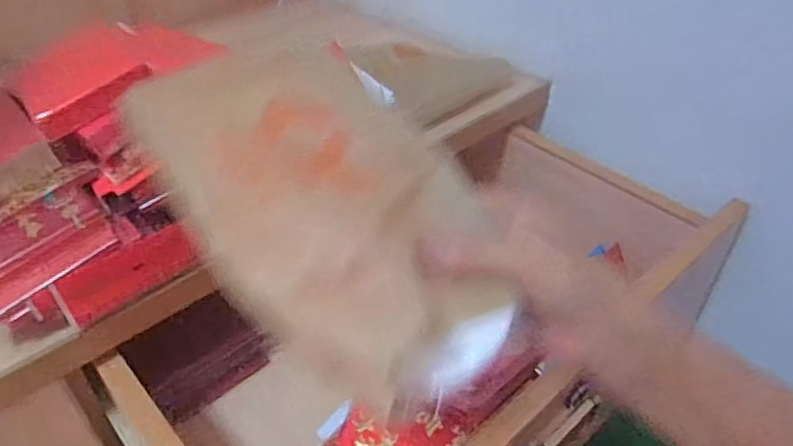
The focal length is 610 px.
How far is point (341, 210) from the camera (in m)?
0.294
